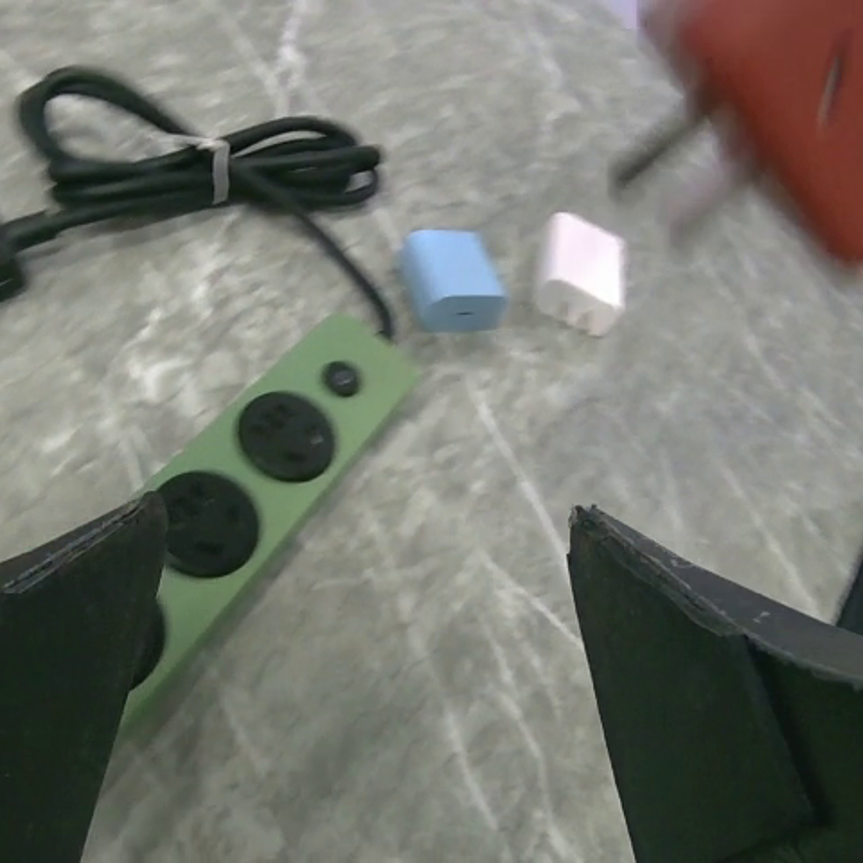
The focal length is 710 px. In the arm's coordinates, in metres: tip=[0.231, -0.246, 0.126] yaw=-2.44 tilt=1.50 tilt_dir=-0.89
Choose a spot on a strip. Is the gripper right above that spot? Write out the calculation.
Strip: at (270, 477)
Spot straight below the gripper: (258, 669)
Gap right in the picture ≈ -0.009 m
Gap up in the picture ≈ 0.056 m
Picture right, in the arm's axes = (cos(yaw), sin(yaw)) = (cos(-2.44), sin(-2.44)) = (-0.764, -0.645)
Picture up, in the arm's axes = (-sin(yaw), cos(yaw)) = (0.645, -0.764)
Move = gap right · picture right + gap up · picture up = -0.009 · (-0.764, -0.645) + 0.056 · (0.645, -0.764) = (0.043, -0.037) m
Goal = tip + move = (0.231, -0.246) + (0.043, -0.037) = (0.274, -0.283) m
Distance to move = √(0.043² + (-0.037)²) = 0.057 m
Lined up (within 0.02 m)? 0.057 ≥ 0.02, so no
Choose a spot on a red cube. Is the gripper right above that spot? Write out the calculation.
Red cube: at (826, 110)
Spot straight below the gripper: (258, 669)
Gap right in the picture ≈ 0.043 m
Gap up in the picture ≈ 0.034 m
Picture right, in the arm's axes = (cos(yaw), sin(yaw)) = (cos(-2.44), sin(-2.44)) = (-0.764, -0.645)
Picture up, in the arm's axes = (-sin(yaw), cos(yaw)) = (0.645, -0.764)
Move = gap right · picture right + gap up · picture up = 0.043 · (-0.764, -0.645) + 0.034 · (0.645, -0.764) = (-0.011, -0.054) m
Goal = tip + move = (0.231, -0.246) + (-0.011, -0.054) = (0.220, -0.300) m
Distance to move = √((-0.011)² + (-0.054)²) = 0.055 m
Lined up (within 0.02 m)? 0.055 ≥ 0.02, so no
